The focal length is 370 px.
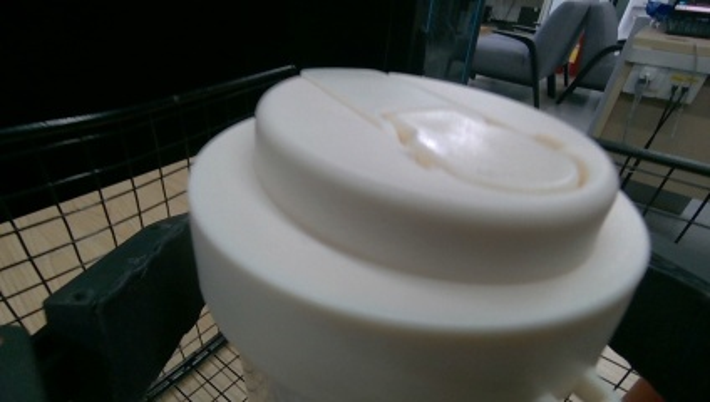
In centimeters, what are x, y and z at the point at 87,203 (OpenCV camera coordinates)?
(-26.2, 0.3, 35.6)

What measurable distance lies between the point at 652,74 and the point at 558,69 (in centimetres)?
251.4

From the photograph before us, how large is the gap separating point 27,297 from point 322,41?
3.987ft

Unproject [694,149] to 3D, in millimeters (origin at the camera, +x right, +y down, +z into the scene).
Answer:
(1010, -151, 1075)

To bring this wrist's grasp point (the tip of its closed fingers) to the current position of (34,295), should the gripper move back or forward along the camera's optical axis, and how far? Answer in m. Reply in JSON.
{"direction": "forward", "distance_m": 0.148}

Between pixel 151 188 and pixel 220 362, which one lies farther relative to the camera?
pixel 151 188

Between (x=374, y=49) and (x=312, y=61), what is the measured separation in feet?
0.881

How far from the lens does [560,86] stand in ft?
10.752

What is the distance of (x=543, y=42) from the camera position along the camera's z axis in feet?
9.331

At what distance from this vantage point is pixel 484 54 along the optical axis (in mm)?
3012

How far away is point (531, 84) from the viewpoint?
291.0 cm

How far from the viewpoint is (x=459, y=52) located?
166.7 centimetres

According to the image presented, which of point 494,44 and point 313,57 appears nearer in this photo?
point 313,57

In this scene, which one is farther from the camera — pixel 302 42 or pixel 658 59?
pixel 302 42

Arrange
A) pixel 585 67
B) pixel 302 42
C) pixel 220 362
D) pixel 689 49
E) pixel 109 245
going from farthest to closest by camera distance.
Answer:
pixel 585 67, pixel 302 42, pixel 689 49, pixel 109 245, pixel 220 362

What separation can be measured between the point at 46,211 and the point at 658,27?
1737mm

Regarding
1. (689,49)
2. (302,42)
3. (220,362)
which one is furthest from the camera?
(302,42)

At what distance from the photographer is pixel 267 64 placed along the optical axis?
129.2 centimetres

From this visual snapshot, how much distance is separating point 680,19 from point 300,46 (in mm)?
1299

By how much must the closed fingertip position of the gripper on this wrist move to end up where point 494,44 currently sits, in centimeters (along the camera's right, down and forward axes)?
(114.7, -129.2, 286.6)

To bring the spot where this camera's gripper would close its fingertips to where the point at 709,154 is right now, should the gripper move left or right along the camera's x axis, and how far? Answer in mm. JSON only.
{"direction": "right", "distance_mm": 1031}

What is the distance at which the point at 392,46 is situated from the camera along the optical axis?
1.172 m

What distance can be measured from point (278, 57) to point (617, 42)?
2869 mm

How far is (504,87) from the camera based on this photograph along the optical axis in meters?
3.221

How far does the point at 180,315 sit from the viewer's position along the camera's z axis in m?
0.075

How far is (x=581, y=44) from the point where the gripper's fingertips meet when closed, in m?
3.685

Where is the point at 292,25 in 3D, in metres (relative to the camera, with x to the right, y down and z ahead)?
(-0.225, -0.634, 1.316)
